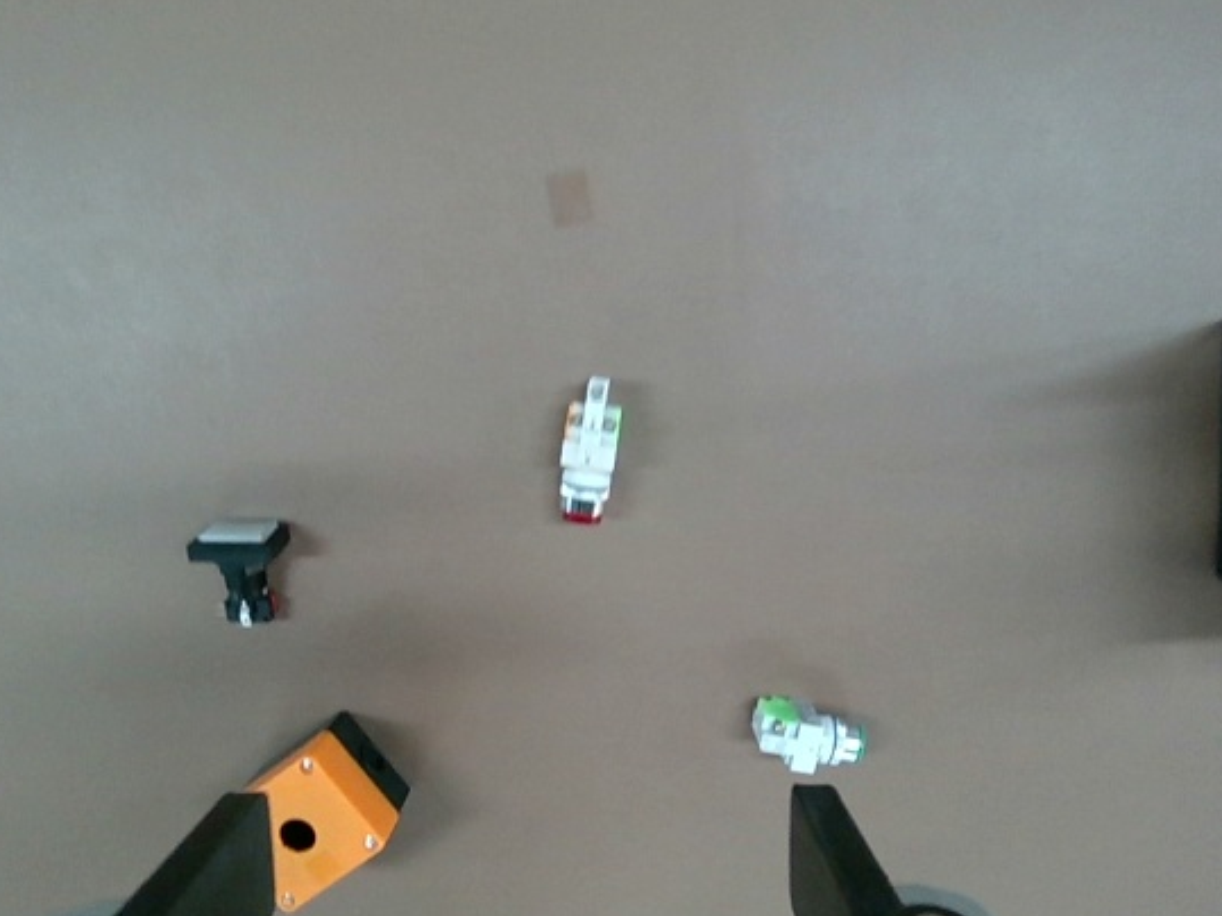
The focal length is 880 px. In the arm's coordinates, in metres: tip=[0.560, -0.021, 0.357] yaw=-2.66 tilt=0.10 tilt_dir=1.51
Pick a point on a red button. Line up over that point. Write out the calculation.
Red button: pixel (588, 450)
Spot straight below the gripper: (605, 481)
Gap right in the picture ≈ -0.010 m
Gap up in the picture ≈ 0.019 m
Picture right, in the arm's axes = (cos(yaw), sin(yaw)) = (cos(-2.66), sin(-2.66)) = (-0.886, -0.463)
Picture up, in the arm's axes = (-sin(yaw), cos(yaw)) = (0.463, -0.886)
Move = gap right × picture right + gap up × picture up = -0.010 × (-0.886, -0.463) + 0.019 × (0.463, -0.886) = (0.018, -0.012) m
New position = tip + move = (0.560, -0.021) + (0.018, -0.012) = (0.578, -0.033) m
Distance to move = √(0.018² + (-0.012)²) = 0.022 m
Lined up before the move (within 0.02 m)? 0.022 ≥ 0.02, so no
